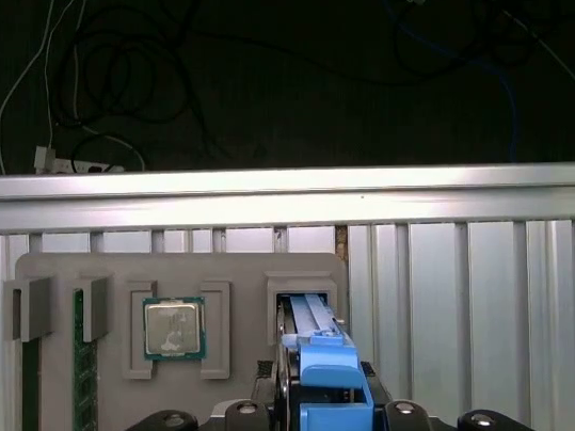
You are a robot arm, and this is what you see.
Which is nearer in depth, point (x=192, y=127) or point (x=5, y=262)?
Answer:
point (x=5, y=262)
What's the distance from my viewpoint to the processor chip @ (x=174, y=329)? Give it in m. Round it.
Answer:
0.25 metres
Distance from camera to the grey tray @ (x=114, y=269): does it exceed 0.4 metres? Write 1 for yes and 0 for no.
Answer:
0
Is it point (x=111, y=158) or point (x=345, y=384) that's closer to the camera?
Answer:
point (x=345, y=384)
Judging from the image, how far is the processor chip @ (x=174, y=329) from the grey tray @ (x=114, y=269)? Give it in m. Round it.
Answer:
0.05 metres
